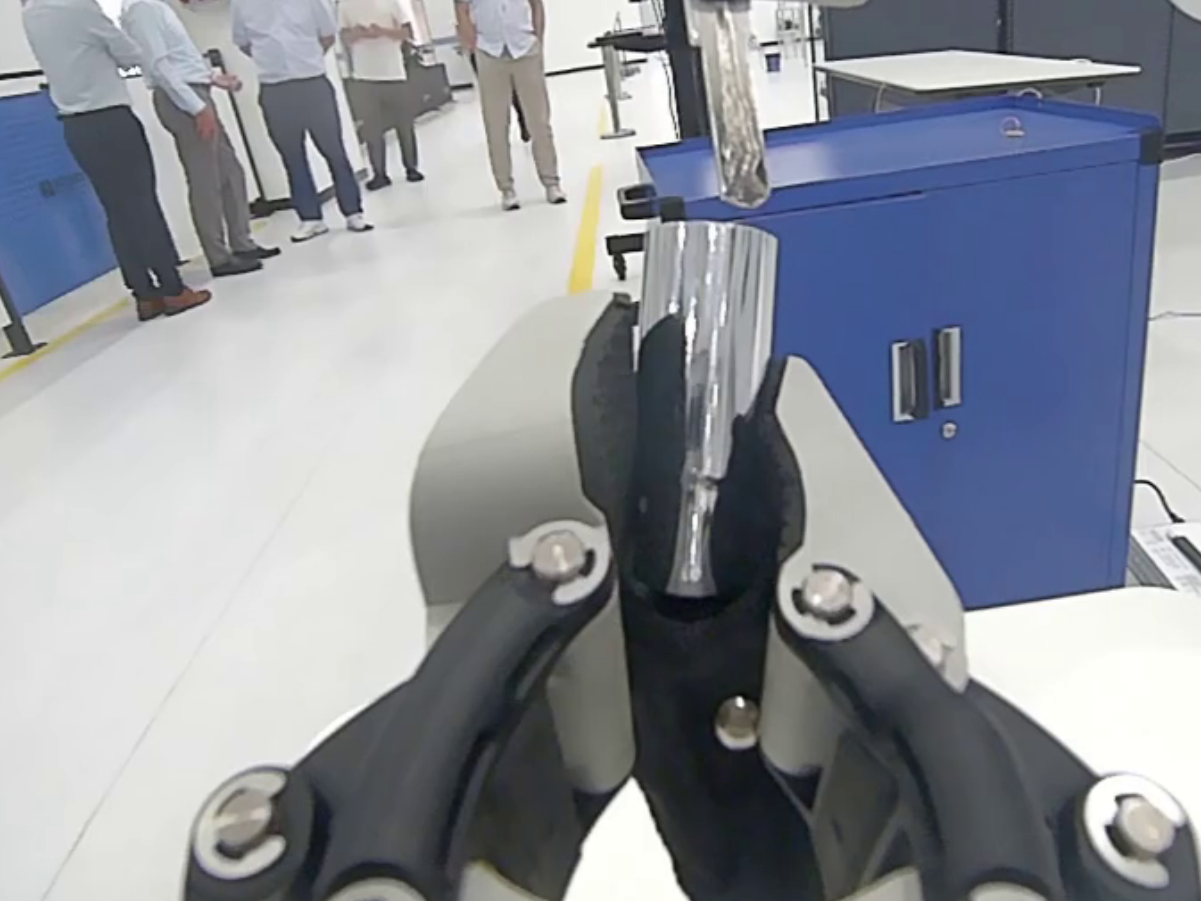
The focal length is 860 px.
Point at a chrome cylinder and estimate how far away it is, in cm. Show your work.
Location: (705, 272)
Opposite edges: (688, 595), (712, 223)
Apparent span = sqrt((712 - 688)^2 + (595 - 223)^2) = 373 px
Actual span: about 5.0 cm
Depth = focal length * actual span / apparent span = 860 * 5.0 / 373 = 11.5 cm
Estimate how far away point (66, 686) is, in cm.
156.5
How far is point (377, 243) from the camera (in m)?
4.685
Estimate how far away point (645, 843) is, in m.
0.448
